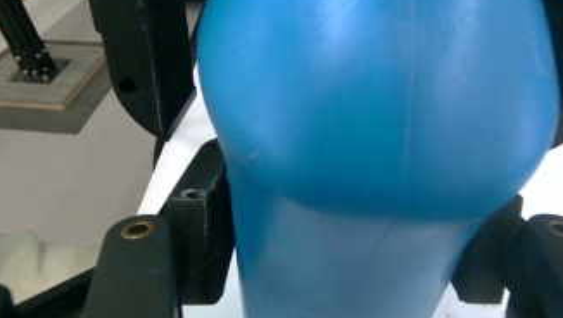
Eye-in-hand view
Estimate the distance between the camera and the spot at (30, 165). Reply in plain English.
Estimated at 123 centimeters.
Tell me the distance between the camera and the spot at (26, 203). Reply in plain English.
The spot at (26, 203) sits about 113 centimeters away.
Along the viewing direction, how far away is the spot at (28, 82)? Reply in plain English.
153 centimeters or so.
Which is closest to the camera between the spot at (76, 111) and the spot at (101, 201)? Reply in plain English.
The spot at (101, 201), I think.
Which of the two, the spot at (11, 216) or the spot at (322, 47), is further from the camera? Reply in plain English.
That would be the spot at (11, 216).
